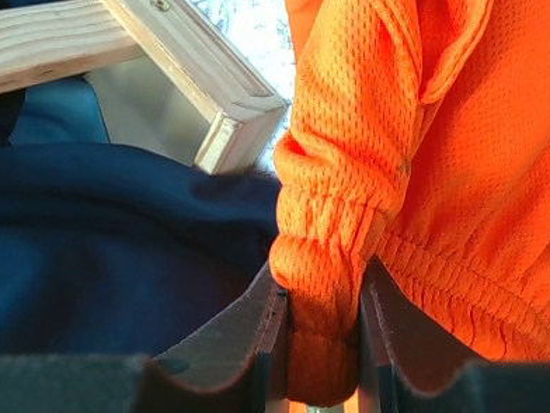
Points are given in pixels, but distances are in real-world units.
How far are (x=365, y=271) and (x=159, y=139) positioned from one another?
385 mm

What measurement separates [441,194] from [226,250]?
26.0 centimetres

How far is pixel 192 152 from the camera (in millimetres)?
453

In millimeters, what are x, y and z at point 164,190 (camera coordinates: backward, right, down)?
(-377, -72, -11)

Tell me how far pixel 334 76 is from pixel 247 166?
296 mm

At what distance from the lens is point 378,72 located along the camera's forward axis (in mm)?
114

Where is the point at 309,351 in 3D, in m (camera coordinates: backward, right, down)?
(-0.112, 0.007, 0.029)

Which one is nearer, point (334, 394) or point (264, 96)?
point (334, 394)

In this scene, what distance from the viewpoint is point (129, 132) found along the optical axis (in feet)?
1.661

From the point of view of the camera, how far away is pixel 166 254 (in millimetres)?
363

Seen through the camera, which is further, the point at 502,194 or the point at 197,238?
the point at 197,238

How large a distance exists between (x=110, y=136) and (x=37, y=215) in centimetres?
18.5

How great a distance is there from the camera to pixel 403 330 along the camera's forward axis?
0.291 ft

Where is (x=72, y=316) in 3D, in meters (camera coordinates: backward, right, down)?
(-0.311, -0.109, 0.059)

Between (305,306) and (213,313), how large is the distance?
235mm

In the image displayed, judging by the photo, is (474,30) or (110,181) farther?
(110,181)

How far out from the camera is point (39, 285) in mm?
311

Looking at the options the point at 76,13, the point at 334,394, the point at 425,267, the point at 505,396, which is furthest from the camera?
the point at 76,13

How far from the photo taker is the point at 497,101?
14.7 cm

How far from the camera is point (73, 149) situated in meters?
0.371

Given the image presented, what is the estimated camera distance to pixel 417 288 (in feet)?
0.500

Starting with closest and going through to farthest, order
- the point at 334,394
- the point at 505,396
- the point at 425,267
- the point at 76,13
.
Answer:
the point at 505,396
the point at 334,394
the point at 425,267
the point at 76,13
